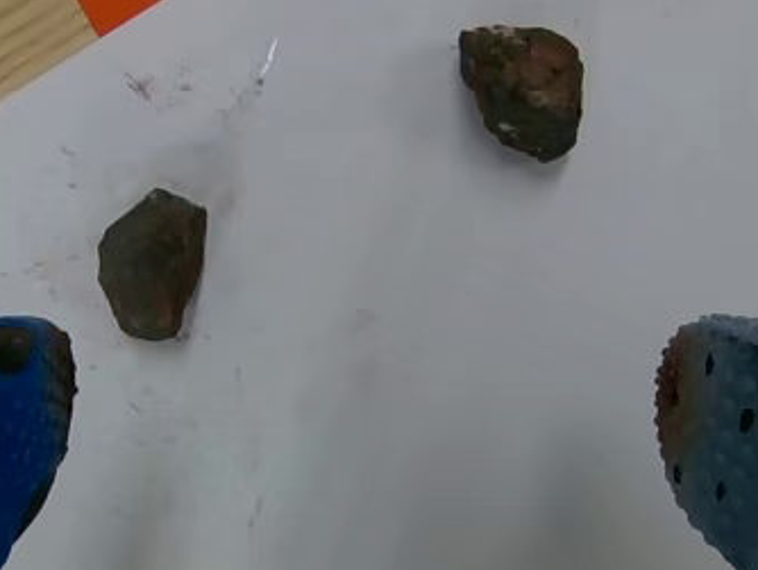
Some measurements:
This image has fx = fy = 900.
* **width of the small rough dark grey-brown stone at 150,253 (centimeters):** 2.0
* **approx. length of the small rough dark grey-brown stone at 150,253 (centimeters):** 2.8
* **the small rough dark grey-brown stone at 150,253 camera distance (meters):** 0.166
